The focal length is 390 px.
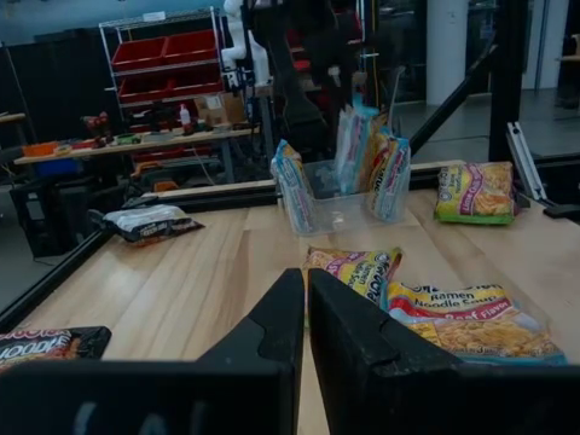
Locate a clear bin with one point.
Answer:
(340, 212)

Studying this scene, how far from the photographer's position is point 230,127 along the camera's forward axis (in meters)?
2.753

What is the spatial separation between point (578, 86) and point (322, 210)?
466.0cm

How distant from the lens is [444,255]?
19.79 inches

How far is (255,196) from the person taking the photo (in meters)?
0.780

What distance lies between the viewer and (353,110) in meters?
0.580

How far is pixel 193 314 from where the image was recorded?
424mm

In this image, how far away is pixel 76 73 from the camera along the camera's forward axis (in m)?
3.586

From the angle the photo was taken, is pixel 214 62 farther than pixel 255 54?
Yes

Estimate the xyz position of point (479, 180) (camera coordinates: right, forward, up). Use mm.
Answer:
(285, 600, 55)

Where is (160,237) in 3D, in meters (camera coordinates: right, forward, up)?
(-0.222, 0.660, -0.034)

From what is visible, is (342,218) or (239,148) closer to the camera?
(342,218)

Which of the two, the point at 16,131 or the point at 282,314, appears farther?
the point at 16,131

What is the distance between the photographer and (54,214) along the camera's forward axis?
2.530m

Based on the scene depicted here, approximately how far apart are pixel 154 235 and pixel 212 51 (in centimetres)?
323.1

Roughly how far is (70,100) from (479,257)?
4051mm

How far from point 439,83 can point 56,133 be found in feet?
13.646

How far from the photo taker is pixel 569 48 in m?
3.984
